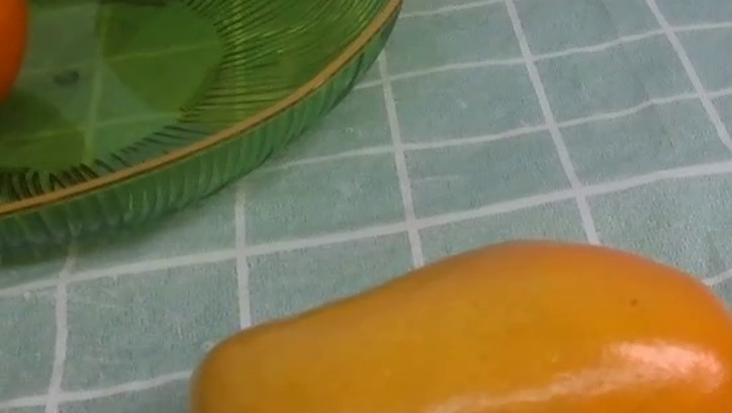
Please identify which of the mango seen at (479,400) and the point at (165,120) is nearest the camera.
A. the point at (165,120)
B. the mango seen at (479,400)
B
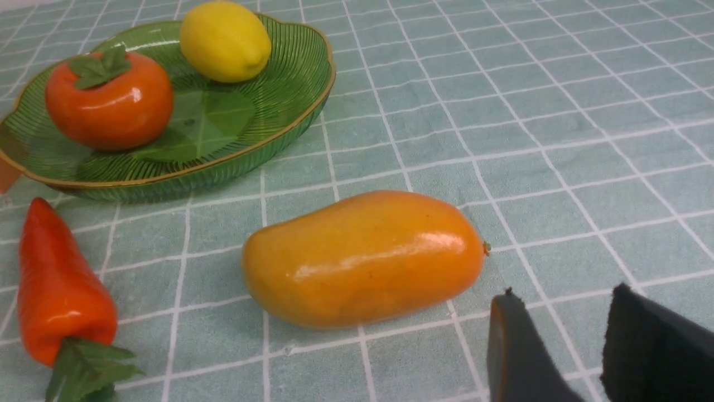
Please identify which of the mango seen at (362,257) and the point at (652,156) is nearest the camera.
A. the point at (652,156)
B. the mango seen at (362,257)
B
